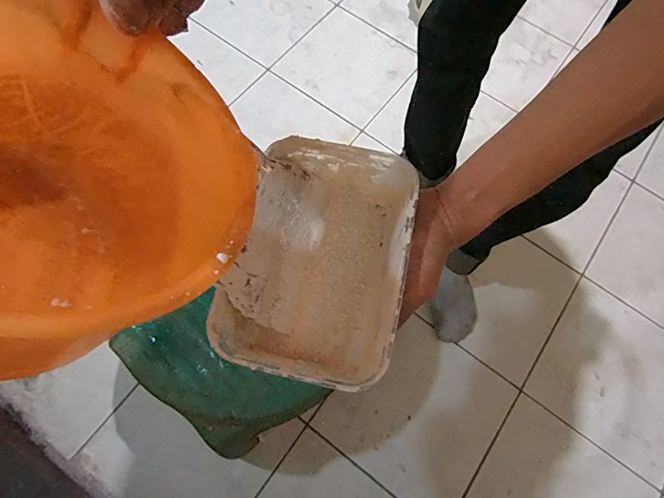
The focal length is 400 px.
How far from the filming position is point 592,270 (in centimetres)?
85.9

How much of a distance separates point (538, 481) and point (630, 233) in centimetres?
57.0

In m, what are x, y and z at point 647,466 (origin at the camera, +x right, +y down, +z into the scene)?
(0.584, 0.403, 0.745)

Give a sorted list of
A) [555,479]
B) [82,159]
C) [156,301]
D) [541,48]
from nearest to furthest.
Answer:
[156,301] → [82,159] → [555,479] → [541,48]

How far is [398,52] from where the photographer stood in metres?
1.037

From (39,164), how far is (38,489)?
68.8 cm

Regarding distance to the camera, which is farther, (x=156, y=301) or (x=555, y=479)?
(x=555, y=479)

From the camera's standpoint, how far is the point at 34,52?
170 mm

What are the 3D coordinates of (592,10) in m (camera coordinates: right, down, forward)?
(0.728, -0.665, 1.123)

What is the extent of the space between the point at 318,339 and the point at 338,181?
0.127 m

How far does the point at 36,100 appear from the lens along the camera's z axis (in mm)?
183

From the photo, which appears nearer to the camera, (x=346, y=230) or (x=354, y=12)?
(x=346, y=230)

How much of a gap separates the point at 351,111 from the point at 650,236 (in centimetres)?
73.7

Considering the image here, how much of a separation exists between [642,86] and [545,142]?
0.199 ft

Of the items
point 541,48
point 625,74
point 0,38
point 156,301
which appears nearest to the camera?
point 156,301

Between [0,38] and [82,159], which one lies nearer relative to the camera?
[0,38]

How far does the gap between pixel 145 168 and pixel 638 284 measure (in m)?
0.997

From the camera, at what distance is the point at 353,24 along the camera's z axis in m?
1.076

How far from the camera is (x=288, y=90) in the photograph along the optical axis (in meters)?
1.008

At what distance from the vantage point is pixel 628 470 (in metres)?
0.747

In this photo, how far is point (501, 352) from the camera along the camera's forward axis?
32.11 inches

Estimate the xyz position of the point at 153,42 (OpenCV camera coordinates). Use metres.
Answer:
(-0.076, -0.088, 0.171)

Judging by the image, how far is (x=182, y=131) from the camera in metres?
0.184
